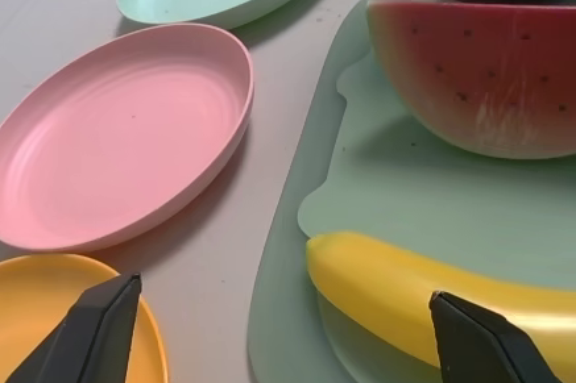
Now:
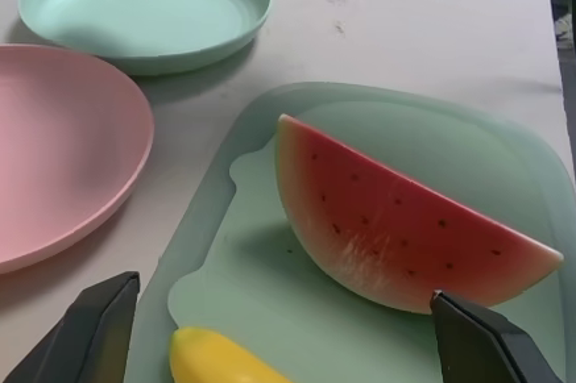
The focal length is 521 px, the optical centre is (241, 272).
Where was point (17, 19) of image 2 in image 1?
[121, 15]
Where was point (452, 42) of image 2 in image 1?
out of view
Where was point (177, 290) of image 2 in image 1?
[305, 207]
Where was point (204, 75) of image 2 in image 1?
[296, 6]
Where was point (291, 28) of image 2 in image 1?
out of view
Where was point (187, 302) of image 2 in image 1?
[317, 215]
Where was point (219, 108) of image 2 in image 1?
[316, 32]
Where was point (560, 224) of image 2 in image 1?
out of view
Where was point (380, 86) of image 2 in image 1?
out of view
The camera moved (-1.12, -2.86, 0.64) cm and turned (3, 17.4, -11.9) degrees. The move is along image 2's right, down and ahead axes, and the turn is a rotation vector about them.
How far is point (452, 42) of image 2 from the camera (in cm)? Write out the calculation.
Same point in image 1: out of view, so can't triangulate
Depth by eye ≈ 42.5 cm
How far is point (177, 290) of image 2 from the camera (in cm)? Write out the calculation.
Same point in image 1: (305, 207)
Lens distortion: small
Corrected for the turn = (305, 207) rotated by (-3, -17.4, 11.9) degrees = (156, 232)
Shift in y = 232 - 290 = -58 px
Pixels from centre = 232 - 272 = -40 px
Depth = (focal length * move down - pixels from centre * move ahead) / shift = (521 * (-2.86) - (-40) * 0.64) / (-58) = (-1490.06 - (-25.6)) / (-58) = -1464.46 / (-58) = 25.2 cm
